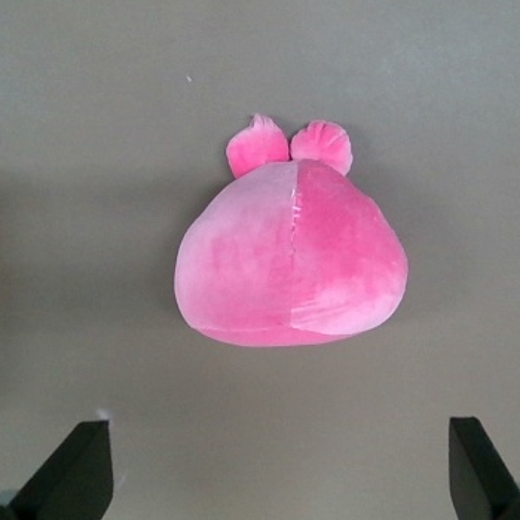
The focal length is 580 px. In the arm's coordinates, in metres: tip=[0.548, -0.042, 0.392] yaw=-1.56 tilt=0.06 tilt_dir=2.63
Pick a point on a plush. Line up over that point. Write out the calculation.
Plush: pixel (290, 262)
Spot straight below the gripper: (311, 241)
Gap right in the image ≈ -0.015 m
Gap up in the image ≈ -0.015 m
Image right, in the arm's axes = (cos(yaw), sin(yaw)) = (cos(-1.56), sin(-1.56)) = (0.011, -1.000)
Image up, in the arm's axes = (-sin(yaw), cos(yaw)) = (1.000, 0.011)
Move = gap right * image right + gap up * image up = -0.015 * (0.011, -1.000) + (-0.015) * (1.000, 0.011) = (-0.015, 0.015) m
New position = tip + move = (0.548, -0.042) + (-0.015, 0.015) = (0.533, -0.027) m
Length of the move = sqrt((-0.015)^2 + 0.015^2) = 0.021 m
Lined up to begin with (within 0.02 m)? 0.021 >= 0.02, so no
